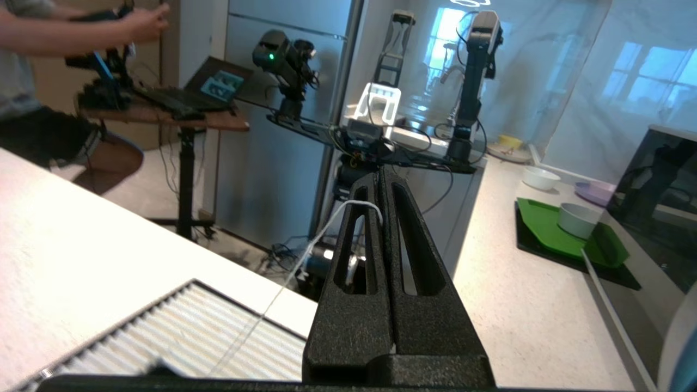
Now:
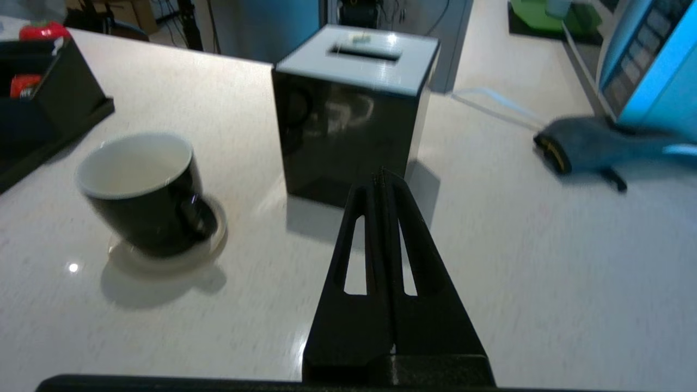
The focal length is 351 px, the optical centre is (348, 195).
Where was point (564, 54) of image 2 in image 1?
[586, 290]
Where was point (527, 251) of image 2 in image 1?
out of view
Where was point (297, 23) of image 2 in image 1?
[297, 167]
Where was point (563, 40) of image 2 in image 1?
[584, 271]
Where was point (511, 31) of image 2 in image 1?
[518, 243]
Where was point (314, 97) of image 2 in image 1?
out of view
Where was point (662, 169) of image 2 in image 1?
out of view
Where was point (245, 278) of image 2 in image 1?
out of view
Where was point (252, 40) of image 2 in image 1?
[250, 173]
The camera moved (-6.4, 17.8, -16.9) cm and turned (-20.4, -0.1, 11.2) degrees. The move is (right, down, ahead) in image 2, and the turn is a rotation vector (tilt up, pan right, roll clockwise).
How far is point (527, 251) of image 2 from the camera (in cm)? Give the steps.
In image 1: out of view, so can't triangulate
Depth: about 34.3 cm
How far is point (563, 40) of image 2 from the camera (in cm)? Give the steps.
In image 1: (584, 271)
Lens distortion: small
Corrected for the turn = (584, 271) rotated by (20.4, 0.1, -11.2) degrees = (585, 97)
Shift in y = 97 - 40 = 57 px
Pixels from centre = 97 - 195 = -98 px
Depth = (focal length * move down - pixels from centre * move ahead) / shift = (351 * 17.8 - (-98) * (-16.9)) / 57 = (6247.8 - 1656.2) / 57 = 4591.6 / 57 = 80.6 cm
